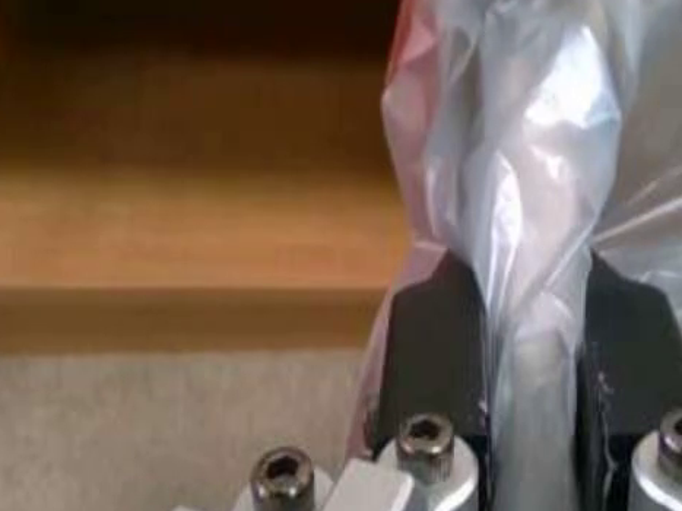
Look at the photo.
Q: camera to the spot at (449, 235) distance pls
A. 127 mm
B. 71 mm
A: A.
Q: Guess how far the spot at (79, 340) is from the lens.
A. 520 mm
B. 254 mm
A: A.
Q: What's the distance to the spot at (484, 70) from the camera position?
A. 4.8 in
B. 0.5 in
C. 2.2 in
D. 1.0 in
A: A.
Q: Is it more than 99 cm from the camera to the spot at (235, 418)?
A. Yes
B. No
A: B.
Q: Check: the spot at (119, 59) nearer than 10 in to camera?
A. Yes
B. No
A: B.
